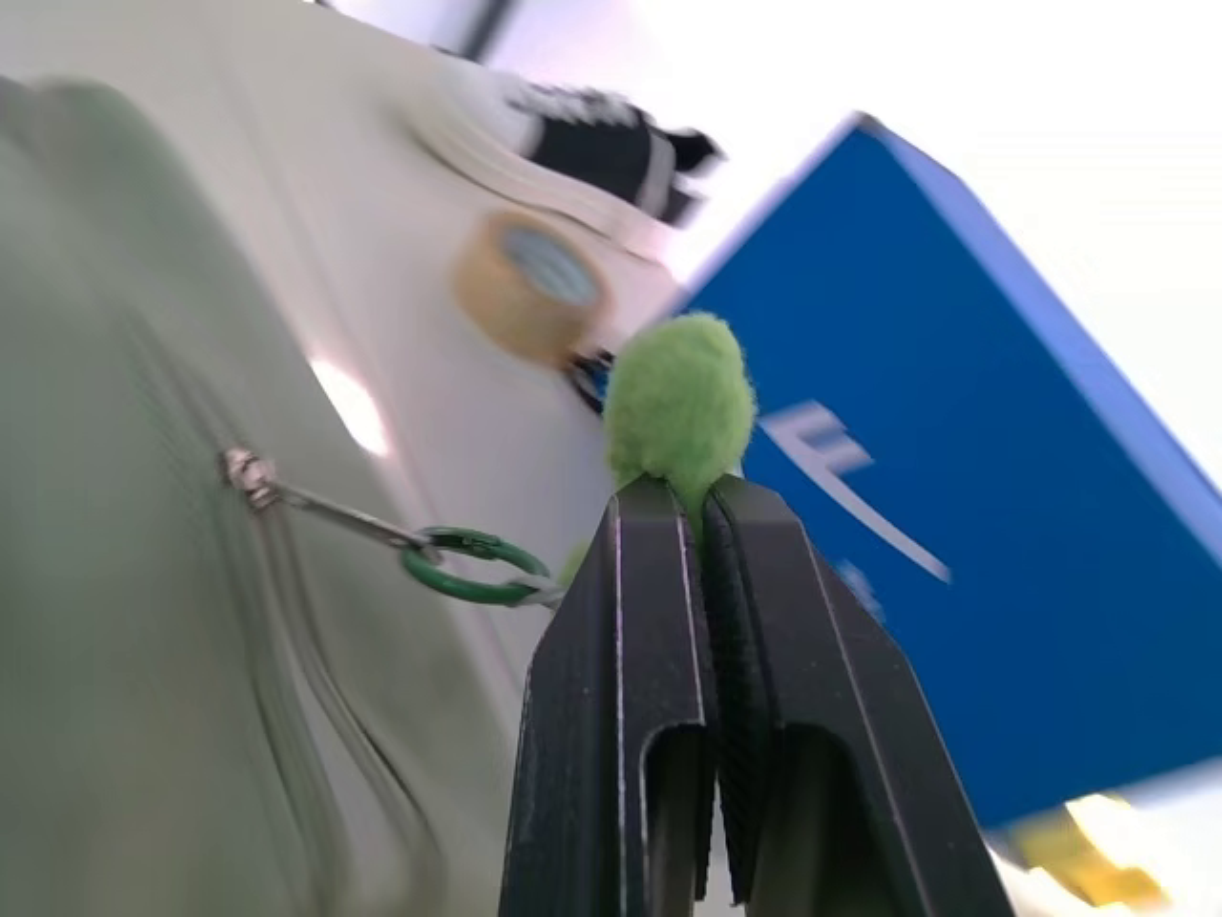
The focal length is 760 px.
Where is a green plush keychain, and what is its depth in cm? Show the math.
Pixel: (678, 400)
Edge pixels: (638, 480), (728, 329)
Apparent size = sqrt((728 - 638)^2 + (480 - 329)^2) = 176 px
Physical size ≈ 2.2 cm
Depth = focal length * physical size / apparent size = 760 * 2.2 / 176 = 9.5 cm
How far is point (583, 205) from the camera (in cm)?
53.9
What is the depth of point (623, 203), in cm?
54.7
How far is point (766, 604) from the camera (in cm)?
6.6
